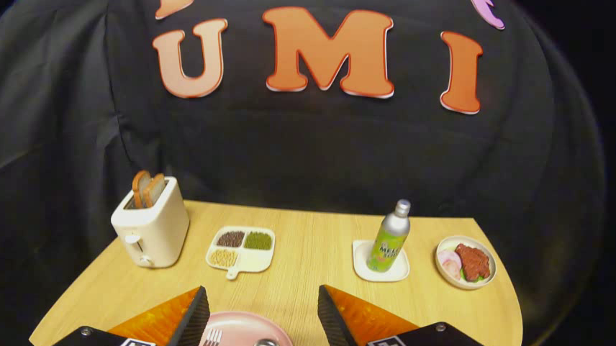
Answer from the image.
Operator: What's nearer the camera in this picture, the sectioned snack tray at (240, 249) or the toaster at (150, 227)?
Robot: It's the toaster.
